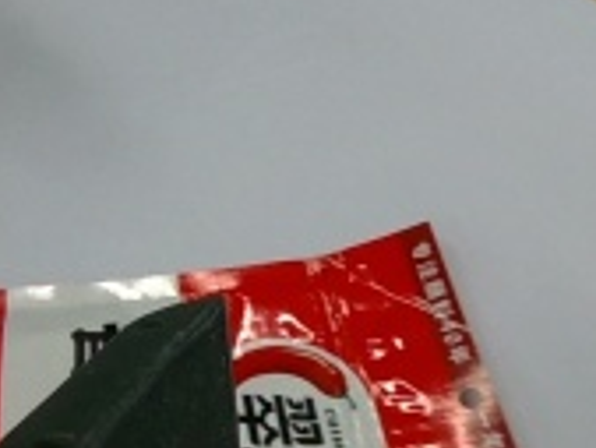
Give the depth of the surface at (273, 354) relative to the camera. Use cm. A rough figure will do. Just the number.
28
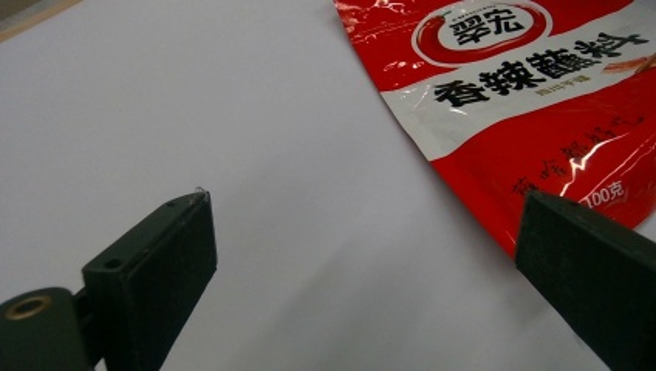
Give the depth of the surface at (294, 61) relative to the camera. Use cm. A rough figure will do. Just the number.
22
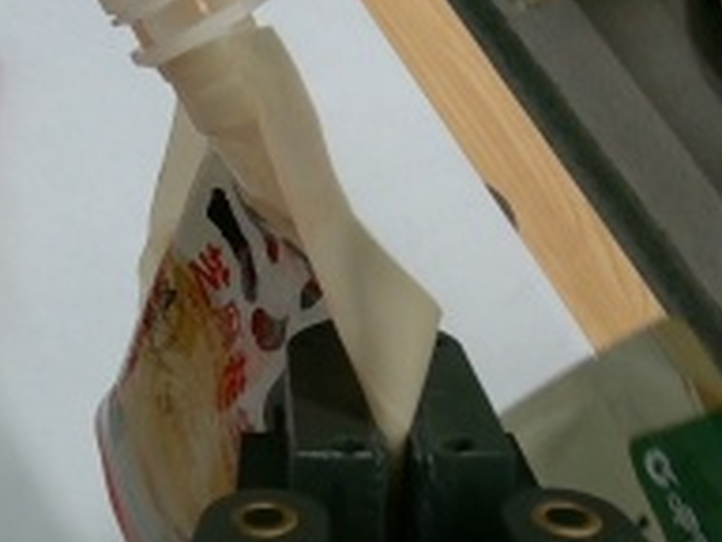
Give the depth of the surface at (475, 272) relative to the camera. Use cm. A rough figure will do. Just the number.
44
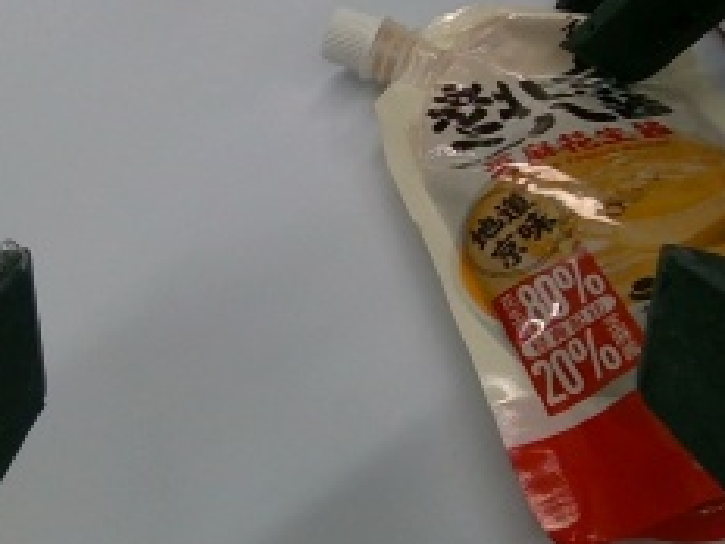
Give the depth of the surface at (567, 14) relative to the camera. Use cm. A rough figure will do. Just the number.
21
